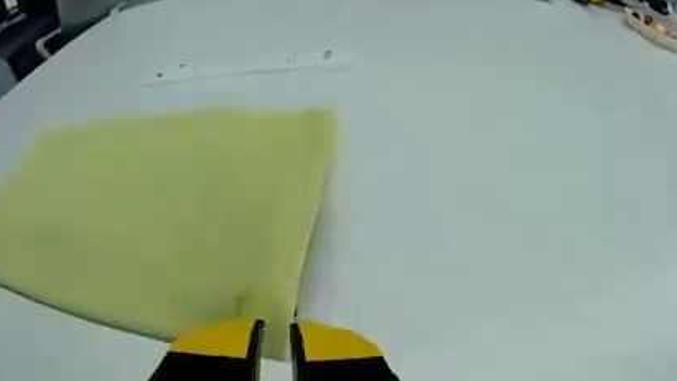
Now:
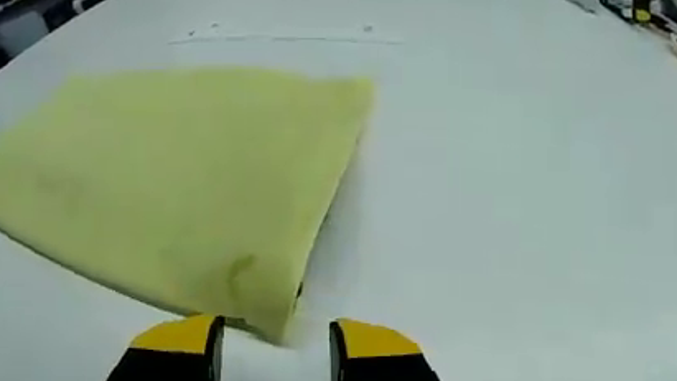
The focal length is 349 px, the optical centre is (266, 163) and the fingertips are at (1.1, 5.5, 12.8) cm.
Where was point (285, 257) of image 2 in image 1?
[275, 285]
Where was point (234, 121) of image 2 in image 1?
[213, 165]
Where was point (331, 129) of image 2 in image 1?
[303, 161]
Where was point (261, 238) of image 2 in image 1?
[248, 270]
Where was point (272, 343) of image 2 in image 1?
[276, 360]
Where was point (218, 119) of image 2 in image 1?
[197, 165]
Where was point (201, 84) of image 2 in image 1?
[177, 131]
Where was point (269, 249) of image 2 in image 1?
[259, 280]
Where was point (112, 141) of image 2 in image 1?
[99, 194]
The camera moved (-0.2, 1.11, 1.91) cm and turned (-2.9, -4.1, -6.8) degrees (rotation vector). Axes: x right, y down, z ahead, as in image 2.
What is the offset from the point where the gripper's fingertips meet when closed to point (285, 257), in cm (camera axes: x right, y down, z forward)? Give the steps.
In image 1: (275, 285)
Lens distortion: too large to triangulate
Depth by eye ≈ 15.2 cm
Right of the camera = (x - centre x) · depth / focal length = (285 - 266) · 15.2 / 349 = 0.8 cm
Down from the camera = (y - centre y) · depth / focal length = (257 - 163) · 15.2 / 349 = 4.1 cm
Offset = (right, down, depth) - fingertips = (0.8, 4.1, 15.2) - (1.1, 5.5, 12.8) = (-0.3, -1.4, 2.4) cm
Between the fingers? no
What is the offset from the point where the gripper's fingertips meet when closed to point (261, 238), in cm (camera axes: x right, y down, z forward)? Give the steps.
In image 1: (248, 270)
Lens distortion: too large to triangulate
Depth by eye ≈ 16.8 cm
Right of the camera = (x - centre x) · depth / focal length = (261 - 266) · 16.8 / 349 = -0.2 cm
Down from the camera = (y - centre y) · depth / focal length = (238 - 163) · 16.8 / 349 = 3.6 cm
Offset = (right, down, depth) - fingertips = (-0.2, 3.6, 16.8) - (1.1, 5.5, 12.8) = (-1.3, -1.9, 4.0) cm
Between the fingers? no
